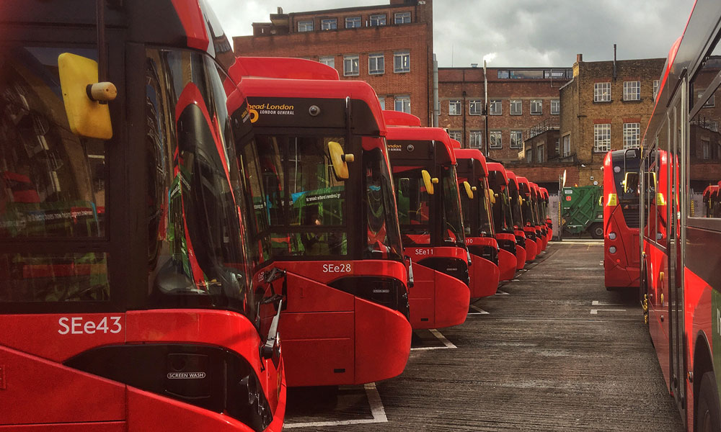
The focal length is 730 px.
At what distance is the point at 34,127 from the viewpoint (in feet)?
10.5

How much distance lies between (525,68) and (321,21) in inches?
1087

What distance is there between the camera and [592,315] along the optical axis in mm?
13672

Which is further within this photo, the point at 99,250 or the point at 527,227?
the point at 527,227

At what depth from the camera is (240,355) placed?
11.2ft

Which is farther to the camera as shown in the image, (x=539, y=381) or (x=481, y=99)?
(x=481, y=99)

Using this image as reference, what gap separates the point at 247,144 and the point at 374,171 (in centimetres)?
200

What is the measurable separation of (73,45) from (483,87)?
72.6 meters

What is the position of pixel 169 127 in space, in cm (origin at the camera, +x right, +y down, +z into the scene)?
(-87, -40, 332)

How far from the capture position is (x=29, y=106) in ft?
10.4

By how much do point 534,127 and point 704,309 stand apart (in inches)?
2817

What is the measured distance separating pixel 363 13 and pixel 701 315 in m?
59.1

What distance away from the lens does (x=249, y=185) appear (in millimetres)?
5398

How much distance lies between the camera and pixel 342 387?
26.6ft

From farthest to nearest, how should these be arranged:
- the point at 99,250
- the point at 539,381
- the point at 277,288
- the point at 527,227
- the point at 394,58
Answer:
the point at 394,58 > the point at 527,227 > the point at 539,381 > the point at 277,288 > the point at 99,250

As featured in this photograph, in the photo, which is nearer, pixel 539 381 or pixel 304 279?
pixel 304 279

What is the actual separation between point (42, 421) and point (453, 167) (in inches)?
345

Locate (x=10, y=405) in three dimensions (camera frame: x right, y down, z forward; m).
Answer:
(-1.50, 0.81, 3.13)

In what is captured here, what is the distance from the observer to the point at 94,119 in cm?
301

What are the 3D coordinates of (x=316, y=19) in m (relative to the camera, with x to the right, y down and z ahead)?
(-3.63, -16.39, 60.88)

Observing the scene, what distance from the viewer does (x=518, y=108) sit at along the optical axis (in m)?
73.8

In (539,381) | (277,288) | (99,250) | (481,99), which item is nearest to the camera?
(99,250)

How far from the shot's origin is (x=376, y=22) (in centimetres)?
6006
